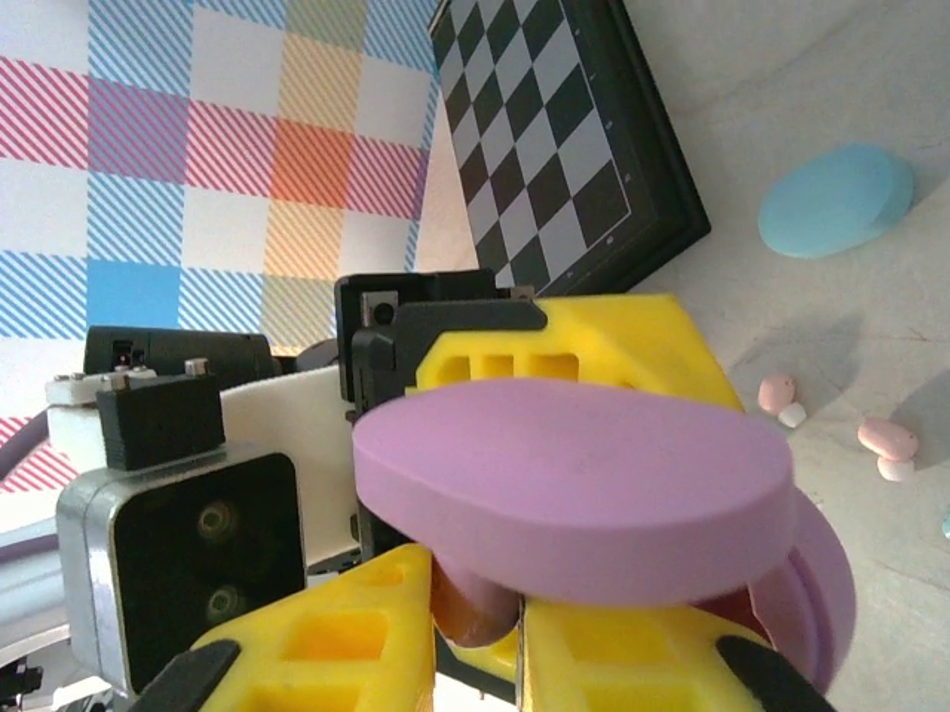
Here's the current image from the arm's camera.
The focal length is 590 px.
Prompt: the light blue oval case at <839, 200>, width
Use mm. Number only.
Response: 43

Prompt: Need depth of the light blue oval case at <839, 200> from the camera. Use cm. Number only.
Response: 24.8

